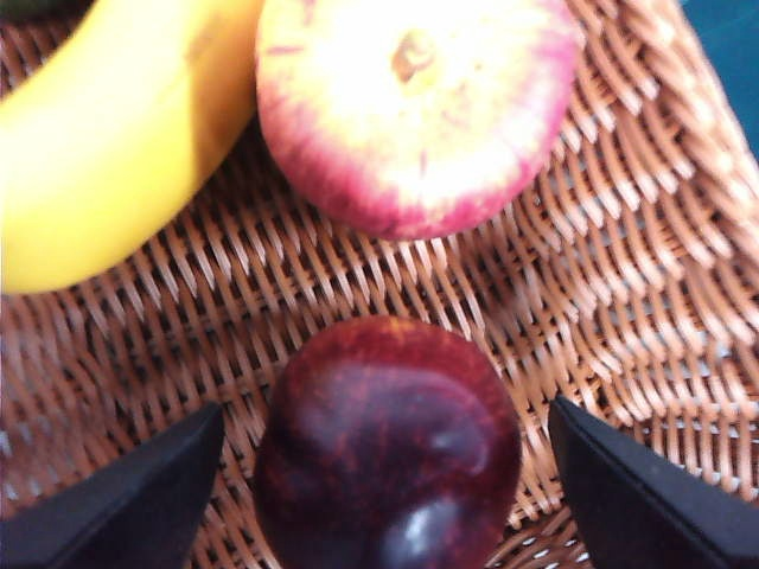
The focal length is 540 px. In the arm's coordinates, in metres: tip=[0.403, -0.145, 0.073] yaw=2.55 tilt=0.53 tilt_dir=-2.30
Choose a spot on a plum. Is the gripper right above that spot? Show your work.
Plum: pixel (388, 445)
Going straight down, the gripper lands at: (392, 414)
Error right in the picture ≈ -0.003 m
Error up in the picture ≈ -0.003 m
Picture right, in the arm's axes = (cos(yaw), sin(yaw)) = (cos(2.55), sin(2.55)) = (-0.830, 0.558)
Picture up, in the arm's axes = (-sin(yaw), cos(yaw)) = (-0.558, -0.830)
Move = error right × picture right + error up × picture up = -0.003 × (-0.830, 0.558) + (-0.003) × (-0.558, -0.830) = (0.004, 0.001) m
Goal = tip + move = (0.403, -0.145) + (0.004, 0.001) = (0.407, -0.144) m
Distance to move = √(0.004² + 0.001²) = 0.004 m
Lined up (within 0.02 m)? 0.004 < 0.02, so yes
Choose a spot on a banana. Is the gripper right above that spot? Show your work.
Banana: pixel (113, 142)
Going straight down, the gripper lands at: (392, 414)
Error right in the picture ≈ -0.058 m
Error up in the picture ≈ 0.055 m
Picture right, in the arm's axes = (cos(yaw), sin(yaw)) = (cos(2.55), sin(2.55)) = (-0.830, 0.558)
Picture up, in the arm's axes = (-sin(yaw), cos(yaw)) = (-0.558, -0.830)
Move = error right × picture right + error up × picture up = -0.058 × (-0.830, 0.558) + 0.055 × (-0.558, -0.830) = (0.017, -0.078) m
Goal = tip + move = (0.403, -0.145) + (0.017, -0.078) = (0.420, -0.223) m
Distance to move = √(0.017² + (-0.078)²) = 0.080 m
Lined up (within 0.02 m)? 0.080 ≥ 0.02, so no
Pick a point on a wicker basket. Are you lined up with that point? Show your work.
Wicker basket: pixel (617, 273)
Going straight down, the gripper lands at: (392, 414)
Error right in the picture ≈ 0.063 m
Error up in the picture ≈ 0.037 m
Picture right, in the arm's axes = (cos(yaw), sin(yaw)) = (cos(2.55), sin(2.55)) = (-0.830, 0.558)
Picture up, in the arm's axes = (-sin(yaw), cos(yaw)) = (-0.558, -0.830)
Move = error right × picture right + error up × picture up = 0.063 × (-0.830, 0.558) + 0.037 × (-0.558, -0.830) = (-0.073, 0.004) m
Goal = tip + move = (0.403, -0.145) + (-0.073, 0.004) = (0.330, -0.141) m
Distance to move = √((-0.073)² + 0.004²) = 0.073 m
Lined up (within 0.02 m)? 0.073 ≥ 0.02, so no
